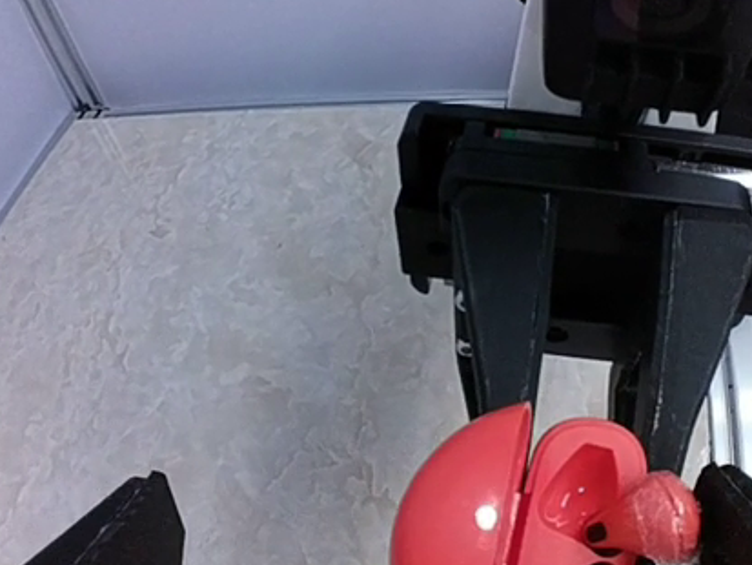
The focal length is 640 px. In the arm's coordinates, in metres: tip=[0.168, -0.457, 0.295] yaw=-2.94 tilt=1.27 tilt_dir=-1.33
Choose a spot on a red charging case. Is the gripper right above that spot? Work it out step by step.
Red charging case: pixel (490, 531)
Going straight down, the gripper lands at: (430, 514)
Gap right in the picture: about 0.009 m
Gap up in the picture: about -0.006 m
Picture right, in the arm's axes = (cos(yaw), sin(yaw)) = (cos(-2.94), sin(-2.94)) = (-0.980, -0.200)
Picture up, in the arm's axes = (-sin(yaw), cos(yaw)) = (0.200, -0.980)
Move = gap right * picture right + gap up * picture up = 0.009 * (-0.980, -0.200) + (-0.006) * (0.200, -0.980) = (-0.010, 0.004) m
New position = tip + move = (0.168, -0.457) + (-0.010, 0.004) = (0.158, -0.453) m
Distance to move = sqrt((-0.010)^2 + 0.004^2) = 0.011 m
Lined up (within 0.02 m)? 0.011 < 0.02, so yes
